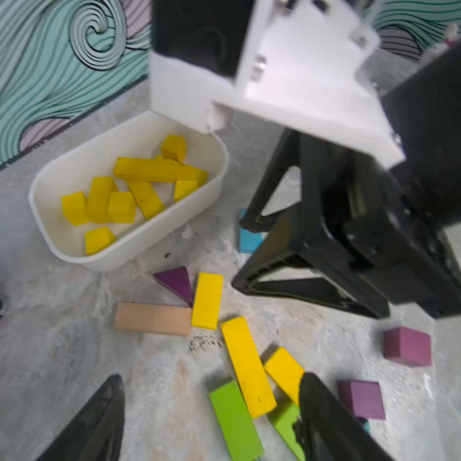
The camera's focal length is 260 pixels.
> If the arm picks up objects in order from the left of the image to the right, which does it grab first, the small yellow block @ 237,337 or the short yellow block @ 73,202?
the short yellow block
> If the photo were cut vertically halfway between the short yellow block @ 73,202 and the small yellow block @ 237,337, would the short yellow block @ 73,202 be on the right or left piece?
left
